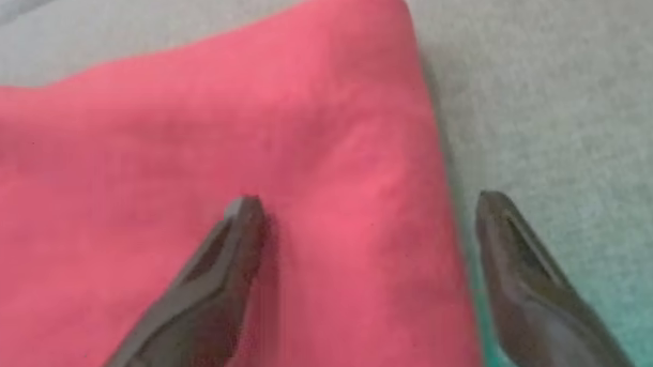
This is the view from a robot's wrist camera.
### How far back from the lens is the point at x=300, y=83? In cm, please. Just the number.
11.4

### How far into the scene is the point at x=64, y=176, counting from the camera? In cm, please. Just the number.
12.5

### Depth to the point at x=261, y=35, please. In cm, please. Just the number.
13.3

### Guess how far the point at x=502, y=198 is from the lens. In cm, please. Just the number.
9.9

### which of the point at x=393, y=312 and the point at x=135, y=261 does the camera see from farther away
point at x=135, y=261

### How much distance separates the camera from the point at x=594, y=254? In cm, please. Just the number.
10.1

